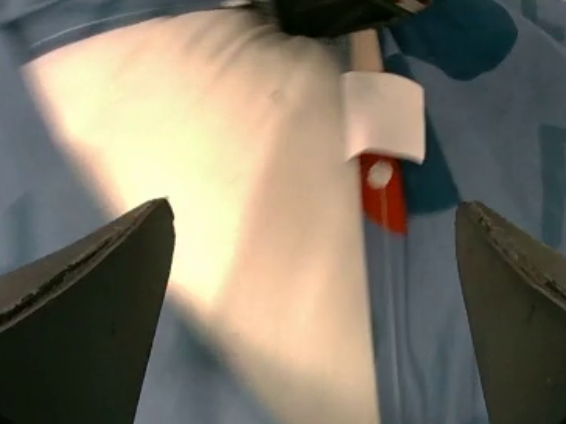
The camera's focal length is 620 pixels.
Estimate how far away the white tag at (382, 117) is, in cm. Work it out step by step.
Real span ≈ 3.0 cm
Edges: (345, 117), (423, 117)
Span in the image = 423 − 345 = 78 px
Depth = focal length × real span / span in the image = 620 × 3.0 / 78 = 23.8 cm
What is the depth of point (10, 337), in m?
0.077
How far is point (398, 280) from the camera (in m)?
0.217
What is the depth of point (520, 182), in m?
0.243
